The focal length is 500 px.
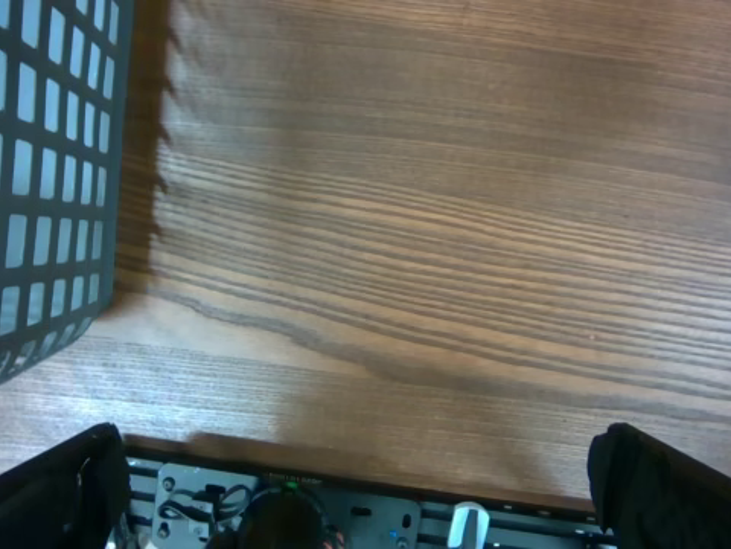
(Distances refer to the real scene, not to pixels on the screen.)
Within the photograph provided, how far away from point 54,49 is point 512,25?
1.003 ft

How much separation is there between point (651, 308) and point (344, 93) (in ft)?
0.95

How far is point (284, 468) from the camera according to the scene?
1.292ft

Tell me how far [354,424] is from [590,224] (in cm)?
24.0

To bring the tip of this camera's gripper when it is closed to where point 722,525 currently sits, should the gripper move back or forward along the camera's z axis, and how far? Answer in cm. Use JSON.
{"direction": "back", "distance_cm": 3.0}

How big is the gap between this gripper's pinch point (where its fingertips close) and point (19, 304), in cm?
24.0

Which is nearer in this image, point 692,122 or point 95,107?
point 95,107

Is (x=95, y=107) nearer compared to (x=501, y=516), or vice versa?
(x=95, y=107)

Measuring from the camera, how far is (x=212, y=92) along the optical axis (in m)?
0.38

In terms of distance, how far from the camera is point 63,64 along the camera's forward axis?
272 mm

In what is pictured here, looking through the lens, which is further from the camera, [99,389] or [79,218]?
[99,389]

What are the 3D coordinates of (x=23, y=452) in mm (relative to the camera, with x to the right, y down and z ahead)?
(-276, 144, 397)

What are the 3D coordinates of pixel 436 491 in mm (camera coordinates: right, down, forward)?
(57, 173, 393)

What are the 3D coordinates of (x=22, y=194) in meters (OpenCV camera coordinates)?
(-0.173, -0.040, 0.247)

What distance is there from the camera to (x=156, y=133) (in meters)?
0.38

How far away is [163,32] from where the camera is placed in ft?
1.23

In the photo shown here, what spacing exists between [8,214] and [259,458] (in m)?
0.25

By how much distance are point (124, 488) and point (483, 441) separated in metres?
0.34

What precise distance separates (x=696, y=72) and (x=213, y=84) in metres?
0.37

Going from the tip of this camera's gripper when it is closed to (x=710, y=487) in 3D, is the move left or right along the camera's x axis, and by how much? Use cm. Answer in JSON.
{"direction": "right", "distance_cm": 4.9}

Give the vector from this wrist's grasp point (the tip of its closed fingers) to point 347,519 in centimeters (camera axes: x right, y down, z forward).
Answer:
(-1.2, 14.4, 26.2)

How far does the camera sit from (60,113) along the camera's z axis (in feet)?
0.90

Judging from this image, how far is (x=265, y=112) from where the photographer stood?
1.240 feet

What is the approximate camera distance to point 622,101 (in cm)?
37.3

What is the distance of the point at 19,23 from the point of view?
231 millimetres
